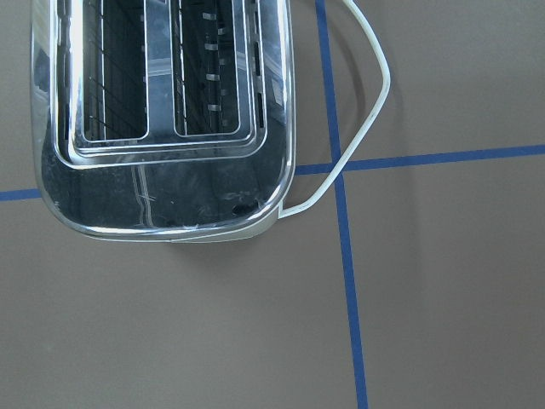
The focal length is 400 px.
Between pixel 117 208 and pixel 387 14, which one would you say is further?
pixel 387 14

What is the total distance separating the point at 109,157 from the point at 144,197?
0.030 meters

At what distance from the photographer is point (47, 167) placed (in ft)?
0.732

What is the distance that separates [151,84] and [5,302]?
1.025ft

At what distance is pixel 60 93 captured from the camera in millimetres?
228

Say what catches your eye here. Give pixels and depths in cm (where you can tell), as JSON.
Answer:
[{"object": "chrome toaster", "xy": [162, 111], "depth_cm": 22.5}, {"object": "white cord", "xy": [371, 118]}]

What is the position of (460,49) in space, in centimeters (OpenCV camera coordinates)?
(19.9, -16.6, 41.9)

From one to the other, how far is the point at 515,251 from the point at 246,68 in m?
0.334

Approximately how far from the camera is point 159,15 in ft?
0.761

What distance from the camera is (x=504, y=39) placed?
41.9 centimetres

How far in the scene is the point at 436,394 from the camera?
385 millimetres

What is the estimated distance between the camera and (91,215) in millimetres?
220

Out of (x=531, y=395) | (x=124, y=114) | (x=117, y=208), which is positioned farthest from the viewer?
(x=531, y=395)

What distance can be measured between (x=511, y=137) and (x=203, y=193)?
34.9 centimetres

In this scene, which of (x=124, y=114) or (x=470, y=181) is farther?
(x=470, y=181)

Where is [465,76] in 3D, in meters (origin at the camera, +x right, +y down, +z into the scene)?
(0.203, -0.137, 0.416)

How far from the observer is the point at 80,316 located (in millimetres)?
396

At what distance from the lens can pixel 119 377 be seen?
389 millimetres
